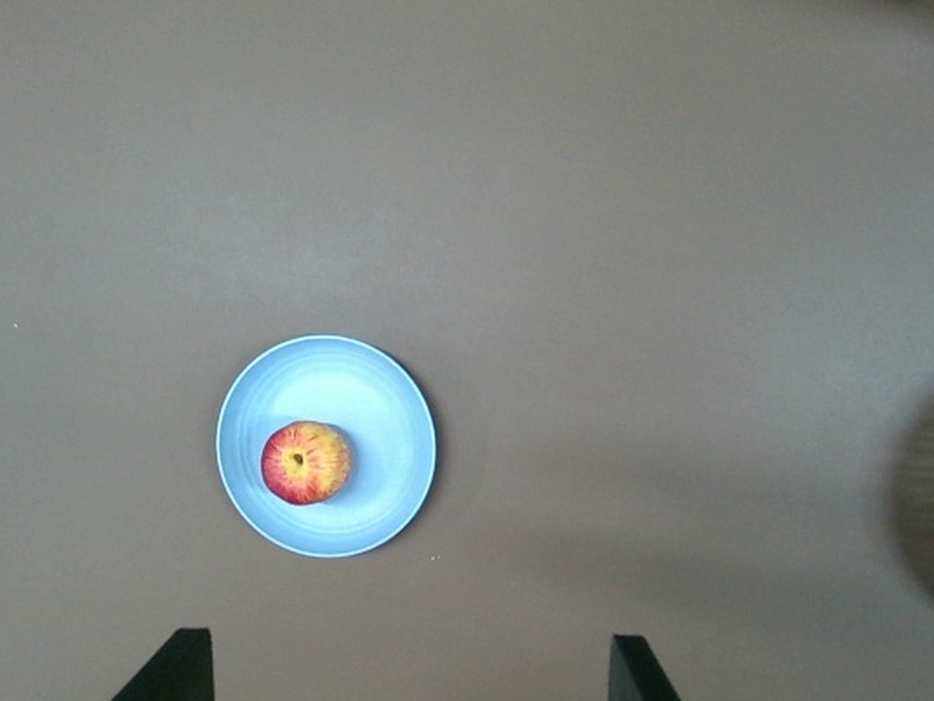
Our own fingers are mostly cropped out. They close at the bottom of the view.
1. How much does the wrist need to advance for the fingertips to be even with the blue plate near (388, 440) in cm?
44.7 cm in the pointing direction.
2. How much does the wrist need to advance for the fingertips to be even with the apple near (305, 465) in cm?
39.4 cm in the pointing direction.
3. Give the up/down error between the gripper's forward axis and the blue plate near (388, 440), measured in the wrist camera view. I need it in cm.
Move 0.4 cm up.
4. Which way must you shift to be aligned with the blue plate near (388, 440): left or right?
Looks like left.
